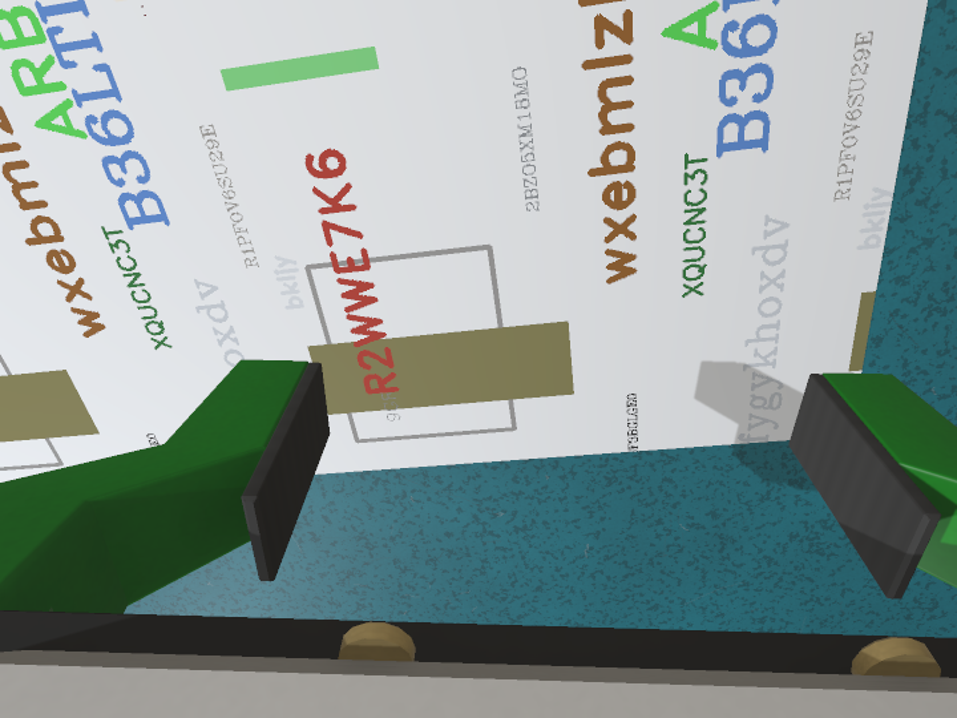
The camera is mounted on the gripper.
<question>Give the two-axis move, ignoring depth, that centers the gripper on the spot at pixel (842, 120).</question>
<answer>7.2 cm to the right, 2.3 cm up</answer>
<question>Which side would I find the spot at pixel (443, 121) on relative to my fingers, left or right?</question>
<answer>left</answer>
<question>What would it take, sideways and vertically, for the arm to point at the spot at pixel (44, 53)?</question>
<answer>11.8 cm to the left, 3.7 cm up</answer>
<question>Does the sheet of paper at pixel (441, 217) appear on the left or right relative to the tool tip?</question>
<answer>left</answer>
<question>Camera distance of the sheet of paper?</question>
<answer>17.1 cm</answer>
